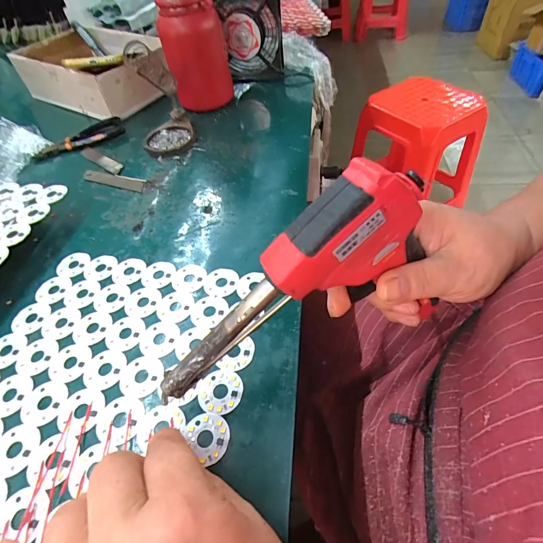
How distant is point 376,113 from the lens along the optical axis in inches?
42.59

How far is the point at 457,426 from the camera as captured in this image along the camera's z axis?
0.214 metres

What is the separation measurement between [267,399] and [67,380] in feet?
0.498

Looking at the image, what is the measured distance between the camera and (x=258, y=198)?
0.372 m

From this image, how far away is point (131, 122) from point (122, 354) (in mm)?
406

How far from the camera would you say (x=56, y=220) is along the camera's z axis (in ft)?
1.253

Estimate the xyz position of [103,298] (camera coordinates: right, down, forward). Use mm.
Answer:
(-149, 24, 300)

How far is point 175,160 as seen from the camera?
1.429 ft

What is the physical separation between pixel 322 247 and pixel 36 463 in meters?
0.226

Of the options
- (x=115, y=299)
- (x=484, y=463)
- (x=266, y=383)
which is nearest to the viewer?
(x=484, y=463)

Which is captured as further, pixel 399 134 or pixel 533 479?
pixel 399 134

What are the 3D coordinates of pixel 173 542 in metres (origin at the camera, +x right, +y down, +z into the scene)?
(-0.035, 0.097, 0.121)

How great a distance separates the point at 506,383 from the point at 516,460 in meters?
0.037

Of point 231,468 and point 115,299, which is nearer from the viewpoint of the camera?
point 231,468

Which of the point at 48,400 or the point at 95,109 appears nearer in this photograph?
the point at 48,400

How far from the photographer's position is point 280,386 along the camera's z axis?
22.9 cm

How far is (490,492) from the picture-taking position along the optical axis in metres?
0.161

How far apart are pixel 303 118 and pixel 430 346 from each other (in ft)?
1.276

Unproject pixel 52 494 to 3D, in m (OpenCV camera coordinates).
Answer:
(-0.131, 0.134, 0.205)

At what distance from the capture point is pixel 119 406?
0.771ft

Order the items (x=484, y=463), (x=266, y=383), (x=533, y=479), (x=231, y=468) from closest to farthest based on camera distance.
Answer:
1. (x=533, y=479)
2. (x=484, y=463)
3. (x=231, y=468)
4. (x=266, y=383)

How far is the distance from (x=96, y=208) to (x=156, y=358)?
0.223 metres

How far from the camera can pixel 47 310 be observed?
298mm
